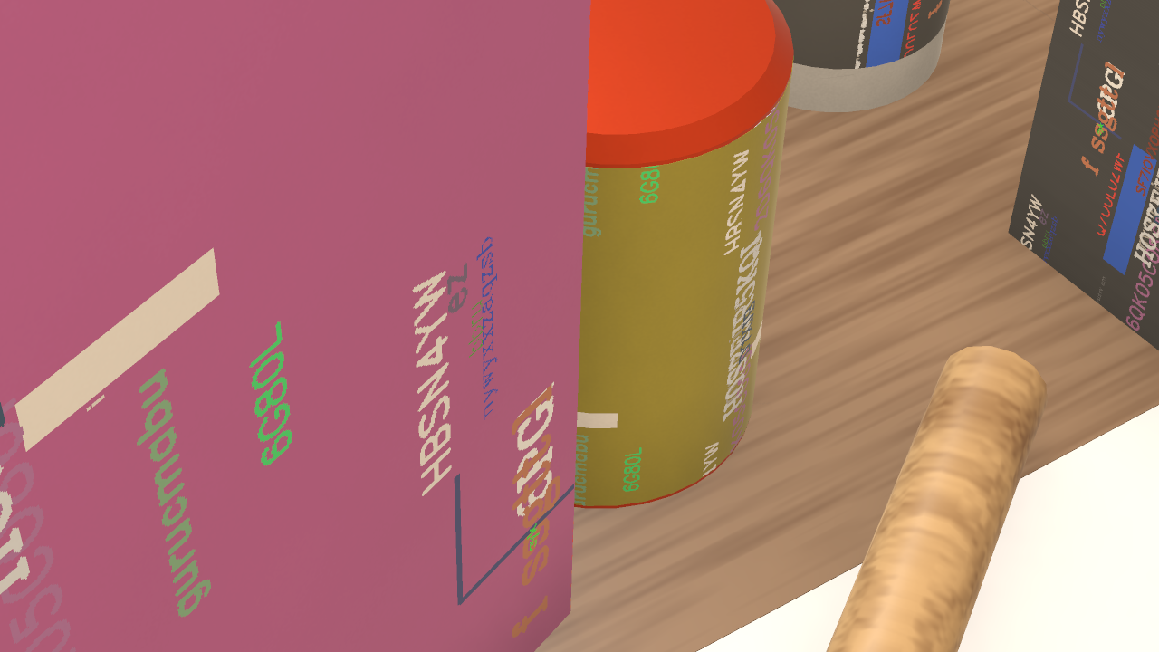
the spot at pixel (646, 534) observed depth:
19 inches
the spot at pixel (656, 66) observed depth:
17 inches
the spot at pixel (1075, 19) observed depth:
20 inches
